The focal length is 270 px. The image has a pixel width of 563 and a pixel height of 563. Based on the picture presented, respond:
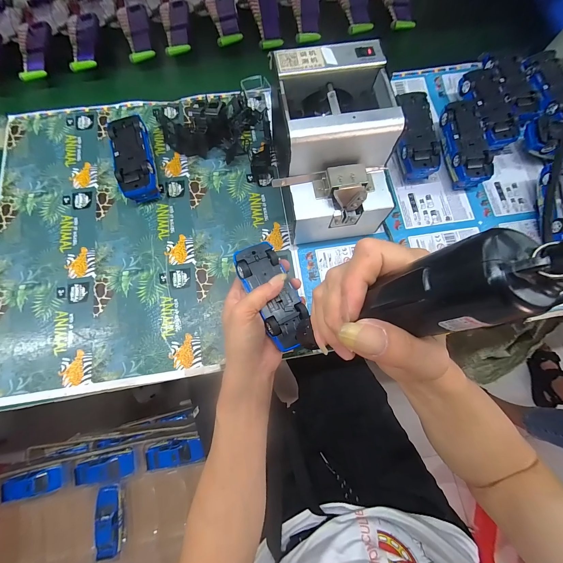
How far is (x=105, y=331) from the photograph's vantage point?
36.1 centimetres

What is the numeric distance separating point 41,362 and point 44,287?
0.10 meters

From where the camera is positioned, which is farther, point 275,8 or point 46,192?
point 275,8

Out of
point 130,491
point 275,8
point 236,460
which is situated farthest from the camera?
point 130,491

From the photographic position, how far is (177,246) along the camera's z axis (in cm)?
39.2

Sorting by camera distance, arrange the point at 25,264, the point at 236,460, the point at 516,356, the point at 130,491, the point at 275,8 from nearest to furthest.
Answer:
the point at 236,460 → the point at 25,264 → the point at 275,8 → the point at 130,491 → the point at 516,356

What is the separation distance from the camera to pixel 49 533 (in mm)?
623

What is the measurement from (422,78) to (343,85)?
0.27 meters

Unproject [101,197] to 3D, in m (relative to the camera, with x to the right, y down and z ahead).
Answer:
(-0.278, -0.129, 0.411)

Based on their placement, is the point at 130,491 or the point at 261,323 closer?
the point at 261,323

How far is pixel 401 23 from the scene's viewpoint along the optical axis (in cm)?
47.7

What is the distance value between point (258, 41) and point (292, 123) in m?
0.36

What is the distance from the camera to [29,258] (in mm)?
386

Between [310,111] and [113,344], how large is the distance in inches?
15.75

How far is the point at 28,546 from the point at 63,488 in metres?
0.17

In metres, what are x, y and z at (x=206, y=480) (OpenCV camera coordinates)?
(-0.085, 0.223, 0.299)

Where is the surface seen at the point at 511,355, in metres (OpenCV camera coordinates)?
(0.669, 0.217, 0.776)

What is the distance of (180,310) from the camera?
36.8cm

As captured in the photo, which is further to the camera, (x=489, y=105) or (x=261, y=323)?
(x=489, y=105)

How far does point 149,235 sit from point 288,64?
284 millimetres

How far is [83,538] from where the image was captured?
60.3cm

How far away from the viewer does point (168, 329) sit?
0.36 m

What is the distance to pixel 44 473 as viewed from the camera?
0.61 m
